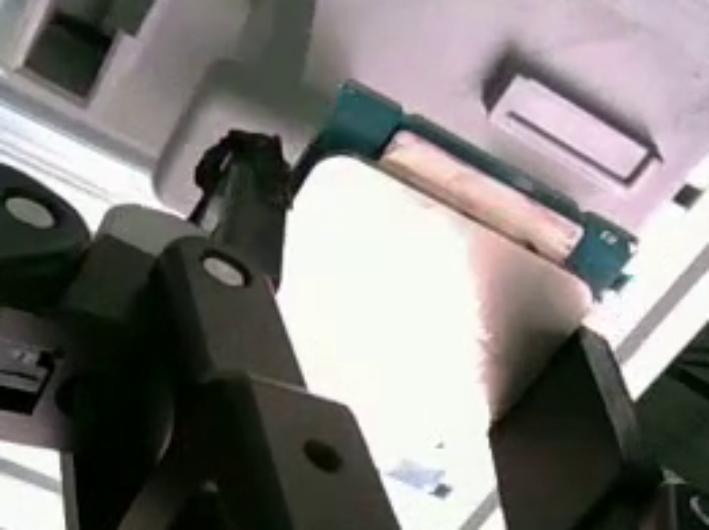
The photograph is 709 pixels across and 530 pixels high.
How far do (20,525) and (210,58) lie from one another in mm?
234

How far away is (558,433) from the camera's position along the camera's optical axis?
0.146m

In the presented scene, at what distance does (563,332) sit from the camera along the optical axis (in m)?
0.151

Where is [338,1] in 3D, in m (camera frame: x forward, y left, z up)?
(0.334, 0.005, 0.079)

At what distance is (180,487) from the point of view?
9.3 centimetres

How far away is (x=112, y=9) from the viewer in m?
0.322

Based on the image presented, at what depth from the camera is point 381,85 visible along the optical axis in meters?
0.348

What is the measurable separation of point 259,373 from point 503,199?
55mm

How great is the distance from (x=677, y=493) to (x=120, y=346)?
0.065 m

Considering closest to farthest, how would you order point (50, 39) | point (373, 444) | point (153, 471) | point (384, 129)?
1. point (153, 471)
2. point (384, 129)
3. point (373, 444)
4. point (50, 39)

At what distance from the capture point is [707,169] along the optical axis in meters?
0.369

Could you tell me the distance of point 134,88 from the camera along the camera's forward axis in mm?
350

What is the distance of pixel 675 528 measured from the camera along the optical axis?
0.115 metres

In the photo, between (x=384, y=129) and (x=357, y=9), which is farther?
(x=357, y=9)

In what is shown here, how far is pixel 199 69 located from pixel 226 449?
0.893ft

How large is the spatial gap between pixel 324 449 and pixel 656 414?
1424 mm

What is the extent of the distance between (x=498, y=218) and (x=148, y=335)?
0.177ft

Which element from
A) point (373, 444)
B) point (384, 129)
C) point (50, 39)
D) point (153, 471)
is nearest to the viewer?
point (153, 471)

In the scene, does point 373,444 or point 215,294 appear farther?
point 373,444

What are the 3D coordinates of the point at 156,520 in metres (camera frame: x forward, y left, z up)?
(0.096, 0.018, -0.023)

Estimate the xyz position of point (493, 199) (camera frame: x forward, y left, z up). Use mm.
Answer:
(142, -18, 8)

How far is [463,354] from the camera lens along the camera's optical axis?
15.3 centimetres
